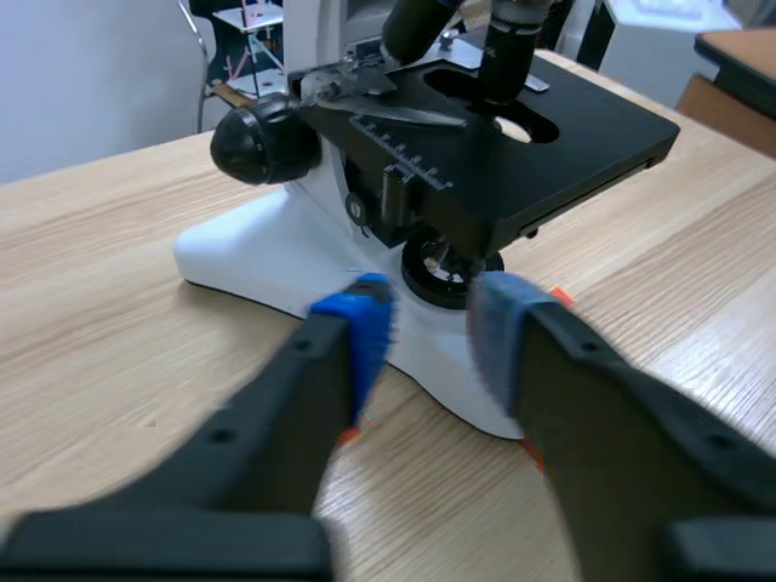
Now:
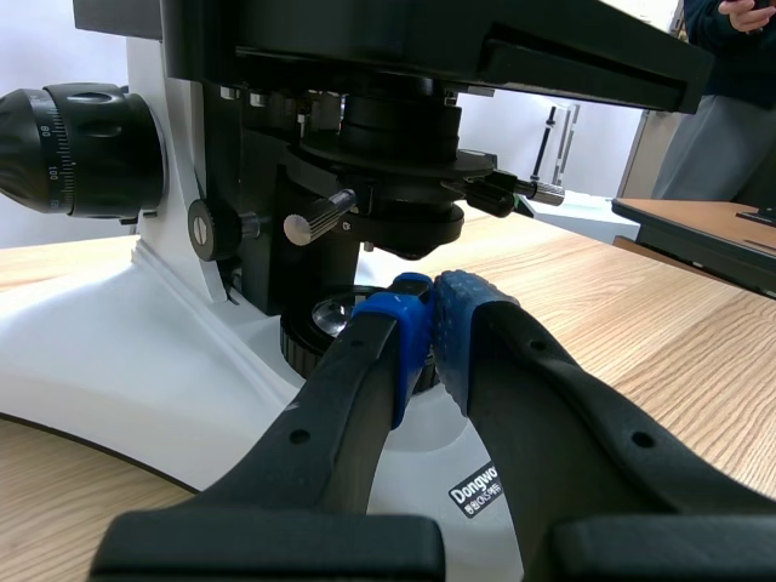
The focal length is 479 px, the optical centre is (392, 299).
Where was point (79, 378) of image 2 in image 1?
[284, 281]
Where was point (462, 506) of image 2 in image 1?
hidden
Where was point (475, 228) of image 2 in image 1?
hidden
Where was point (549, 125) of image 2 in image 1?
out of view
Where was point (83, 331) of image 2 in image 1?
[277, 250]
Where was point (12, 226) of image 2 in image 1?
[98, 68]
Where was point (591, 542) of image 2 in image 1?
on the gripper
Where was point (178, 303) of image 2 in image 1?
[330, 232]
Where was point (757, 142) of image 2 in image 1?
out of view
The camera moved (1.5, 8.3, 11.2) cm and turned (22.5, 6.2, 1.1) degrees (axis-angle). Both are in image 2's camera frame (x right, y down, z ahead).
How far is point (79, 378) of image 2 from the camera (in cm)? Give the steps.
Same point in image 1: (284, 281)
Lens distortion: small
Corrected for the turn = (284, 281) rotated by (-22.5, -6.2, -1.1) degrees = (219, 482)
Disparity in x = 219 - 79 = 140 px
Pixels from centre = 219 - 392 = -173 px
Depth = (focal length * move right - pixels from centre * move ahead) / disparity = (479 * 1.5 - (-173) * 11.2) / 140 = (718.5 - (-1937.6)) / 140 = 2656.1 / 140 = 19.0 cm
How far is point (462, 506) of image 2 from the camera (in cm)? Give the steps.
Same point in image 1: hidden, so can't triangulate
Estimated depth ~ 13.9 cm
